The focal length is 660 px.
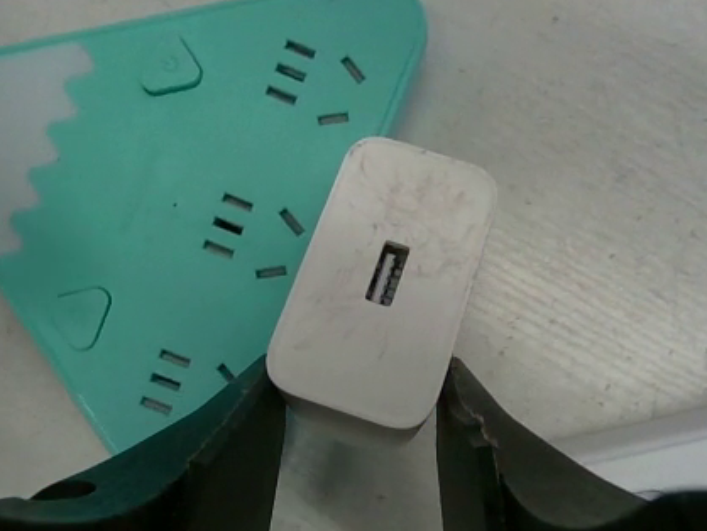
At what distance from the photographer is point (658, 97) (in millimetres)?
189

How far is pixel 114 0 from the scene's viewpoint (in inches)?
8.61

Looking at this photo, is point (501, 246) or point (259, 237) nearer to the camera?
point (259, 237)

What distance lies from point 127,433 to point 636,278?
0.143 m

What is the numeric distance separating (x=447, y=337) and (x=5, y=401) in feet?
0.517

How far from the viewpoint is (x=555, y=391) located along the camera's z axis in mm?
184

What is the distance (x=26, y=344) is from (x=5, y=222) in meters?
0.054

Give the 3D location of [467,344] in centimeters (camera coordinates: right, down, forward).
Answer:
(3.3, 2.3, 19.0)

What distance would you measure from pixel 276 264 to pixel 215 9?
0.222 ft

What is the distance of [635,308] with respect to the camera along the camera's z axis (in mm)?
184

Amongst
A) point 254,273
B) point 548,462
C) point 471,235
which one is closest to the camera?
point 548,462

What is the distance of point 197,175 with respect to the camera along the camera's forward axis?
172 millimetres

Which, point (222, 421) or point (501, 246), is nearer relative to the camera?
point (222, 421)

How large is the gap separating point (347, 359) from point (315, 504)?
92mm

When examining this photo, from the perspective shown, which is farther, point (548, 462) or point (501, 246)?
point (501, 246)

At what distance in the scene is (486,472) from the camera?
83mm

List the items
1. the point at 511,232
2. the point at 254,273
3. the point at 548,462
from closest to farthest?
the point at 548,462 → the point at 254,273 → the point at 511,232

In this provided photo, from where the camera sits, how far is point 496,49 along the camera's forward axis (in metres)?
0.198

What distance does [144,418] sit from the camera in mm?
166

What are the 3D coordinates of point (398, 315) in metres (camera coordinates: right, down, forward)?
(0.008, 0.009, 0.119)

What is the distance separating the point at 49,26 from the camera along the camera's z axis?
22.1 centimetres

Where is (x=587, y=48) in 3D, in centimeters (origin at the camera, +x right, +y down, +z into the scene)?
(6.9, -6.4, 19.4)

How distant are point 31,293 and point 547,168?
144mm
